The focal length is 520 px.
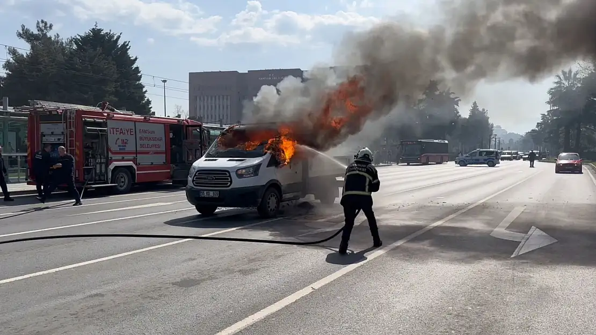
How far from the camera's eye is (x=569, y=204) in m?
15.4

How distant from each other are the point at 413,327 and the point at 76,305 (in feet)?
11.1

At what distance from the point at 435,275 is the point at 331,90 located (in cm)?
849

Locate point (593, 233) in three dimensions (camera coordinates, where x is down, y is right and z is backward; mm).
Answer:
(1271, 5641, -9969)

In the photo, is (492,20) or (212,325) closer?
(212,325)

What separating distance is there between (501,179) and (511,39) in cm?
1618

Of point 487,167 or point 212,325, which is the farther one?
point 487,167

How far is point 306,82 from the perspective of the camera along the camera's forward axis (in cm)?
1483

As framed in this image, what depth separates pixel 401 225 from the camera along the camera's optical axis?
10.9 meters

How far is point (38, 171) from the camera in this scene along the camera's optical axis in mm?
15836

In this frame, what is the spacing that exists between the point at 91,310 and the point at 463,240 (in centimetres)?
635

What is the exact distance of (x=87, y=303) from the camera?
214 inches

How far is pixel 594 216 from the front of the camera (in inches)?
496

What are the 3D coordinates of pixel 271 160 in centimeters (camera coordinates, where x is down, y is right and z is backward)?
(-16, -61, -1198)

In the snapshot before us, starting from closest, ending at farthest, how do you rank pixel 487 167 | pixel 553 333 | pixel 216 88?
pixel 553 333 < pixel 487 167 < pixel 216 88

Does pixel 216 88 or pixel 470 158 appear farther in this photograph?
pixel 216 88

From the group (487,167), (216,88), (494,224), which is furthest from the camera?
(216,88)

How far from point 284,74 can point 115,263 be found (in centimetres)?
5303

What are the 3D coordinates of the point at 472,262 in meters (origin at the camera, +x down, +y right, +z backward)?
(1.35, 2.47, -7.39)

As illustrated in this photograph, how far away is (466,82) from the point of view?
15484 mm

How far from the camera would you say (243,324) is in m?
4.78

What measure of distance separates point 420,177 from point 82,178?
19.0 metres

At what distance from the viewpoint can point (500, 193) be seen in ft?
63.8
